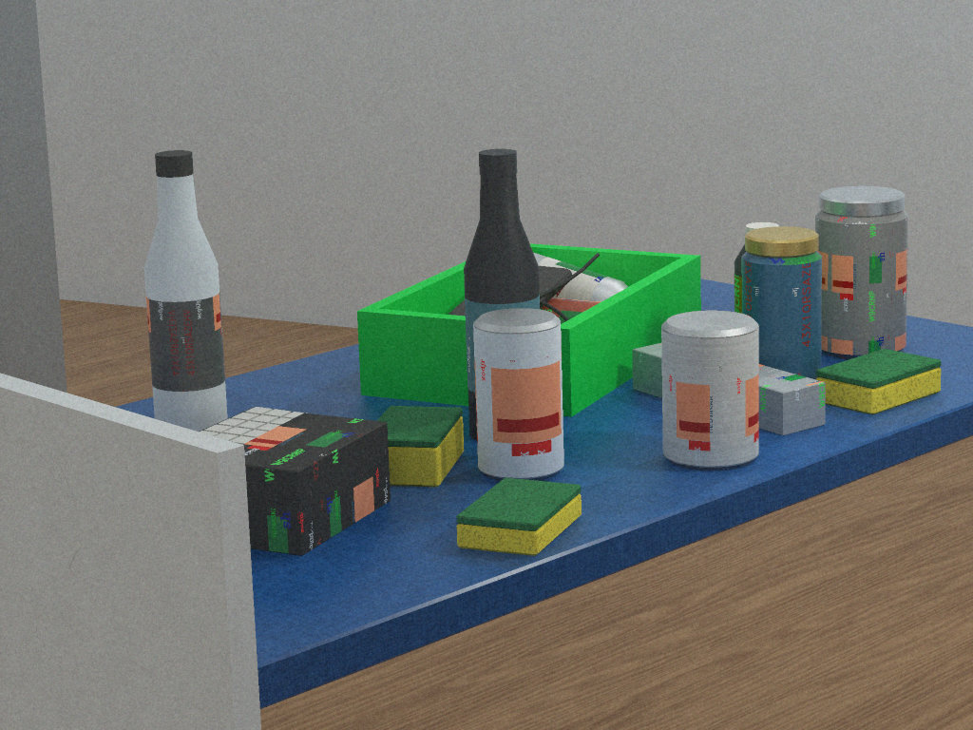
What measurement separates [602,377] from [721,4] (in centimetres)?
259.9

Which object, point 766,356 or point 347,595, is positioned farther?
point 766,356

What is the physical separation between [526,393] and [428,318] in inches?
9.81

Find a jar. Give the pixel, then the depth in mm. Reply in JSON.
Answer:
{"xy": [863, 270], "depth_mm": 2056}

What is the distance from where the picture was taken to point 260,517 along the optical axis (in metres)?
1.628

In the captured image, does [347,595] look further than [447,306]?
No

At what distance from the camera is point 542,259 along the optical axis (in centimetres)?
219.4

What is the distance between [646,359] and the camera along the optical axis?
6.522 ft

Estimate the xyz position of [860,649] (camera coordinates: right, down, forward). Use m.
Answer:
(0.509, 0.387, 3.172)

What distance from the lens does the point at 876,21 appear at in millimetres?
4333

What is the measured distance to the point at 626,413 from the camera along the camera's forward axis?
194.0 centimetres

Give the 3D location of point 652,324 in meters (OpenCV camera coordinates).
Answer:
(0.148, -0.036, 2.082)

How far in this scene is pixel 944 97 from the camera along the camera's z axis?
14.134ft

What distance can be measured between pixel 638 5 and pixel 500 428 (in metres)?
2.905

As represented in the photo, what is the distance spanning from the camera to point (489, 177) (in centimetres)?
182.9

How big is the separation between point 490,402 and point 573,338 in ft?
0.624

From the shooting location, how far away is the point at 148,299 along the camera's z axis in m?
1.896

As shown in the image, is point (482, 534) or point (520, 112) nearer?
point (482, 534)
